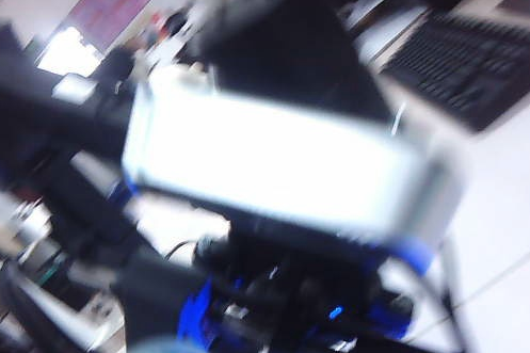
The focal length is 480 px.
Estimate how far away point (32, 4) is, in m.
5.070
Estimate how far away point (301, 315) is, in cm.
16.0
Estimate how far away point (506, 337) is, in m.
0.376
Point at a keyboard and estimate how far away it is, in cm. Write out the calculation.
Pixel: (472, 65)
Endpoints: (445, 110), (499, 23)
Size in the image = sqrt((499 - 445)^2 + (110 - 23)^2) = 102 px
Actual size ≈ 13.8 cm
Distance from the camera = focal length * actual size / size in the image = 480 * 13.8 / 102 = 64.9 cm
